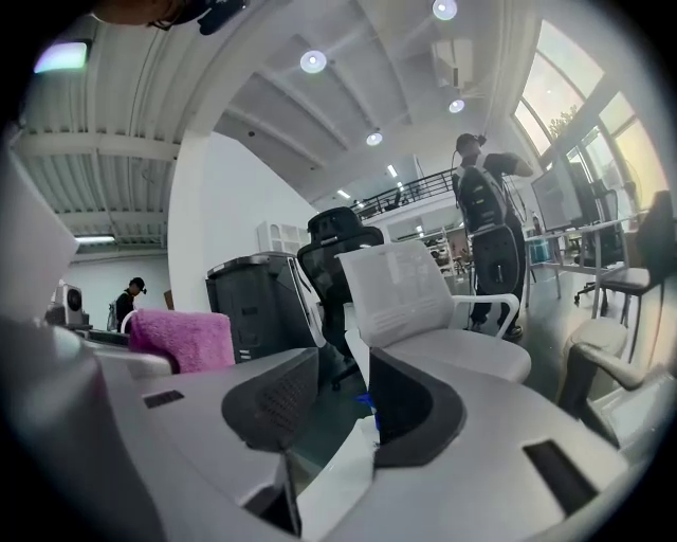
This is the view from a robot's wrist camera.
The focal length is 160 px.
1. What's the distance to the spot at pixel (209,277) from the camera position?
957 millimetres
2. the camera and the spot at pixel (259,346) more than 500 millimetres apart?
Yep
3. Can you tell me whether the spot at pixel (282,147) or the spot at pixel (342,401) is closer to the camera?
The spot at pixel (342,401)
